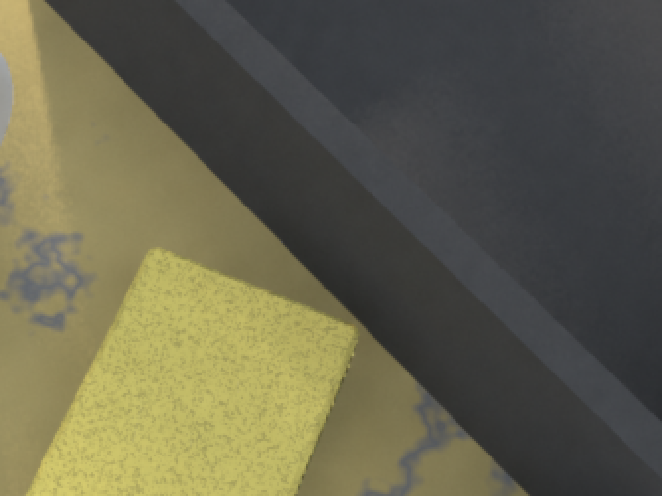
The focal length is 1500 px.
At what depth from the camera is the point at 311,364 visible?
47.3cm

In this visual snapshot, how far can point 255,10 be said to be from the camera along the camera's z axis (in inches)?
22.51

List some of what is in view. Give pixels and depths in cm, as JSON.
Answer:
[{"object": "sponge", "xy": [180, 461], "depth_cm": 45.2}]

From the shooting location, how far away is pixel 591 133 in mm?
564

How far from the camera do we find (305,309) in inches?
18.96

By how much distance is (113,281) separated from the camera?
51.4 cm

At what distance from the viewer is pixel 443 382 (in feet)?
1.62

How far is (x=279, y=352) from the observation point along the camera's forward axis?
47.3cm
